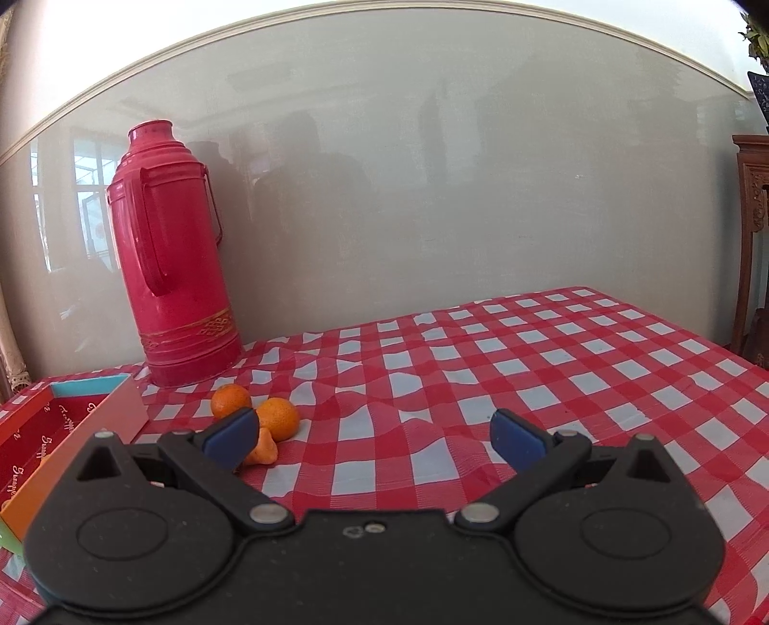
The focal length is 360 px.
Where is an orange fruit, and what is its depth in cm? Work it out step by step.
Location: (279, 415)
Endpoints: (263, 402), (295, 434)
Size in pixels = sqrt((295 - 263)^2 + (434 - 402)^2) = 45 px
True size ≈ 3.8 cm
Distance = focal length * true size / size in pixels = 360 * 3.8 / 45 = 30.4 cm
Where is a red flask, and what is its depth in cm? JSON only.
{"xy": [156, 193], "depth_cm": 34.9}
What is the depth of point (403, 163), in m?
0.511
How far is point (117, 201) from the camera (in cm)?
34.8
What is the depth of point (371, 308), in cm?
57.2
